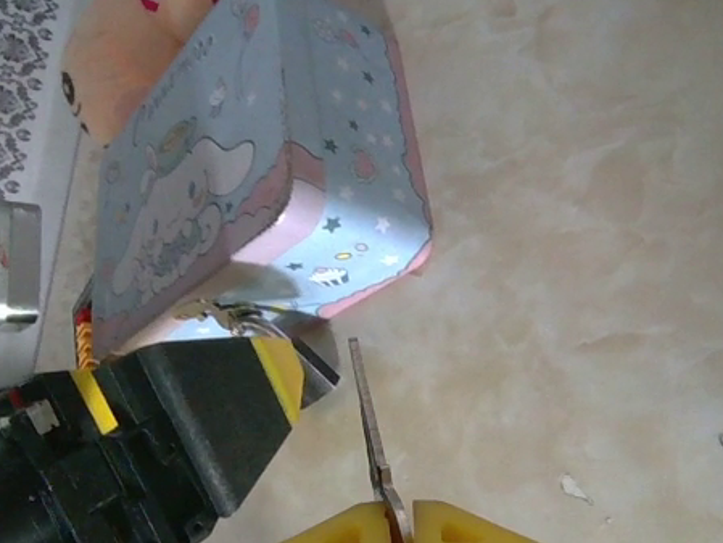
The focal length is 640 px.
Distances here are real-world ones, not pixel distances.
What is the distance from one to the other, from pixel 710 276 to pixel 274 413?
14.2cm

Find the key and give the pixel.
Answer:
(371, 421)

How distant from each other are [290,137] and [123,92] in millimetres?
214

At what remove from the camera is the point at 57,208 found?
740 millimetres

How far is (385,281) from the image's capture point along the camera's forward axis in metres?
0.267

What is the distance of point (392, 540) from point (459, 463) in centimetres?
15.8

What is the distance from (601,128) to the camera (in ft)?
0.696

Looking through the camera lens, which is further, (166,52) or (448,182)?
(166,52)

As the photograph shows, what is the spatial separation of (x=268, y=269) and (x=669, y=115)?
0.146 m

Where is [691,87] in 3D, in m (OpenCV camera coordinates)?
(0.101, -0.056, 0.191)

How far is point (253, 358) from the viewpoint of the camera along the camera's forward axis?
21.3 centimetres

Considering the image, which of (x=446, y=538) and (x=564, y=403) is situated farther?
(x=564, y=403)

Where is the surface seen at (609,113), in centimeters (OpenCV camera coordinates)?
(8.3, -5.3, 21.1)

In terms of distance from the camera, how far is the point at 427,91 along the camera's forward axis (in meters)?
0.283

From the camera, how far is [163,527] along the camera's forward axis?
190 millimetres

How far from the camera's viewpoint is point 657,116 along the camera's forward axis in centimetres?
19.8

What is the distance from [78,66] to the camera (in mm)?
395

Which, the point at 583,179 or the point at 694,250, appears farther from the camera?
the point at 583,179
